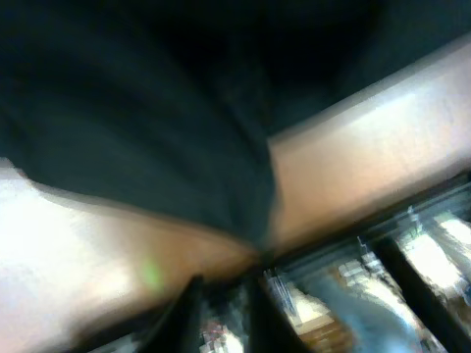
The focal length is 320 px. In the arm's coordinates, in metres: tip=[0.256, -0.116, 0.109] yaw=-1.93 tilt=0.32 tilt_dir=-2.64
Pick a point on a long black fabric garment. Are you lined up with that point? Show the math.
Long black fabric garment: pixel (130, 94)
Spot straight below the gripper: (181, 127)
Gap right in the image ≈ -0.024 m
Gap up in the image ≈ 0.020 m
Image right, in the arm's axes = (cos(yaw), sin(yaw)) = (cos(-1.93), sin(-1.93)) = (-0.352, -0.936)
Image up, in the arm's axes = (-sin(yaw), cos(yaw)) = (0.936, -0.352)
Move = gap right * image right + gap up * image up = -0.024 * (-0.352, -0.936) + 0.020 * (0.936, -0.352) = (0.027, 0.015) m
Goal = tip + move = (0.256, -0.116) + (0.027, 0.015) = (0.283, -0.101) m
Length of the move = sqrt(0.027^2 + 0.015^2) = 0.031 m
Lined up (within 0.02 m)? 0.031 >= 0.02, so no
